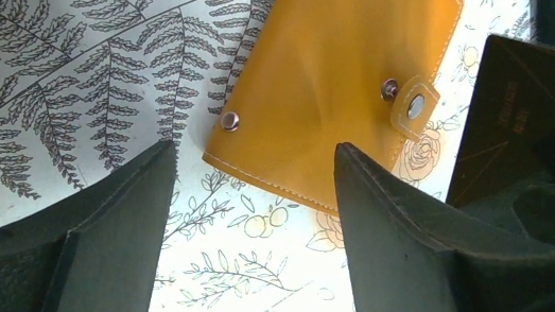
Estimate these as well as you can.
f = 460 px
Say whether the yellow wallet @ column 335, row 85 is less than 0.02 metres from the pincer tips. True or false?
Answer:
false
